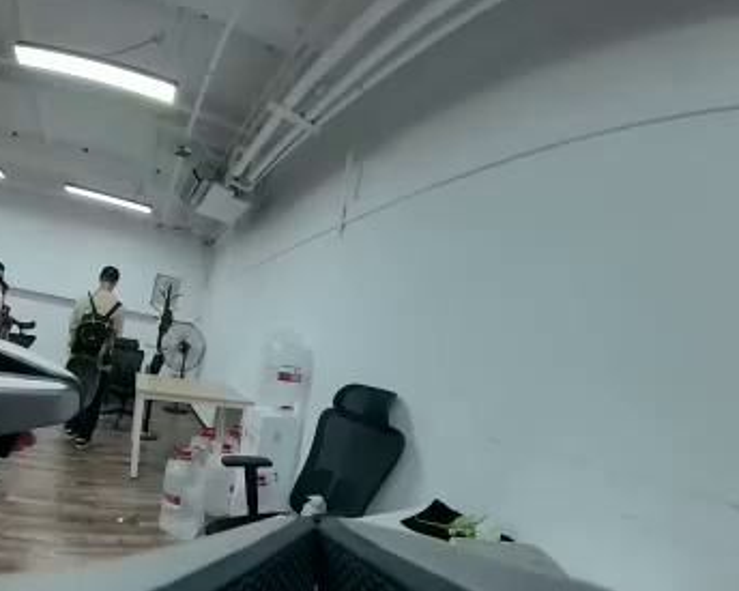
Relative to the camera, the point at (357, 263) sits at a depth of 2.08 m.
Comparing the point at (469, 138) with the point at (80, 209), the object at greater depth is the point at (80, 209).
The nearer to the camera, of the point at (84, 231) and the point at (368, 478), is the point at (368, 478).
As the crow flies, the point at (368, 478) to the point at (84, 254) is 5.26 m.
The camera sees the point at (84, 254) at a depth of 3.96 m.
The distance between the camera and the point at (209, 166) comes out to 3.46 m.
